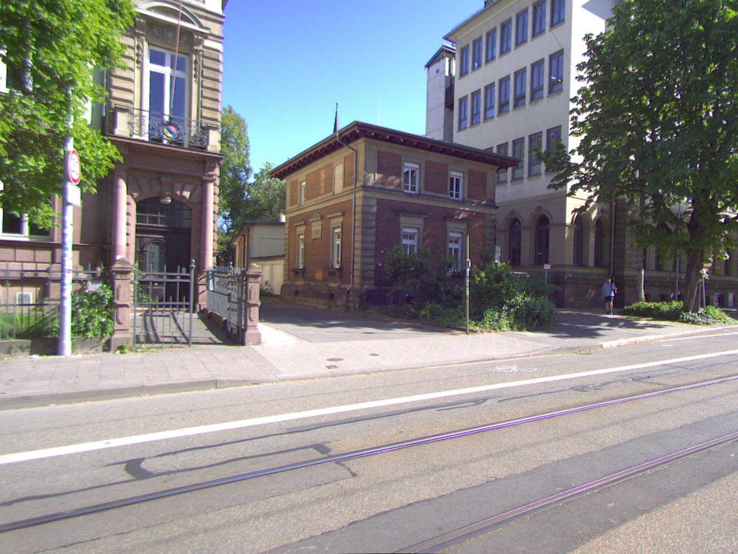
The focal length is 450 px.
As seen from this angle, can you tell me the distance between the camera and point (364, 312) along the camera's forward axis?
57.4ft

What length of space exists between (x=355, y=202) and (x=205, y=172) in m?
6.40

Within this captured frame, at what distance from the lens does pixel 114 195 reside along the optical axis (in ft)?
45.0

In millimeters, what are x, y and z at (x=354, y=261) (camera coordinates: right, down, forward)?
(-626, -636, 19244)

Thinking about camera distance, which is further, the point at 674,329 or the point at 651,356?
the point at 674,329

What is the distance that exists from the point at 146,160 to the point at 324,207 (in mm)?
9265

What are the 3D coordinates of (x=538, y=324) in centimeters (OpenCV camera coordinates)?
(568, 152, 1488)

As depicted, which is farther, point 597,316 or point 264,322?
point 597,316

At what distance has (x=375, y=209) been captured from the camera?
63.4 ft

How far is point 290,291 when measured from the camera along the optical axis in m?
25.6

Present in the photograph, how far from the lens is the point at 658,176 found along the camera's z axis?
17.0m

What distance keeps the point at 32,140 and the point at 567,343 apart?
40.8ft

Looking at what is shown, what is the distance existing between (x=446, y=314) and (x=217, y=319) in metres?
7.07

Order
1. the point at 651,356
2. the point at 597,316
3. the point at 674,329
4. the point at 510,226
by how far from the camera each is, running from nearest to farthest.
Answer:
1. the point at 651,356
2. the point at 674,329
3. the point at 597,316
4. the point at 510,226

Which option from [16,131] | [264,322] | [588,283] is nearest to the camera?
[16,131]

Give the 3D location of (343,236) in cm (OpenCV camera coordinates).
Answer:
(-110, -173, 2021)

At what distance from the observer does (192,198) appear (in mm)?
14951

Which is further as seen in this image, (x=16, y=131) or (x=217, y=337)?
(x=217, y=337)

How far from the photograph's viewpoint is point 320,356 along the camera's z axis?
9.30m

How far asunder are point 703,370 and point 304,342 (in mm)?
7860

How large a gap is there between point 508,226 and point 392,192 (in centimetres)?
1286

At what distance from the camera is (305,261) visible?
24094 millimetres

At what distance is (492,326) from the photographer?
13566 mm
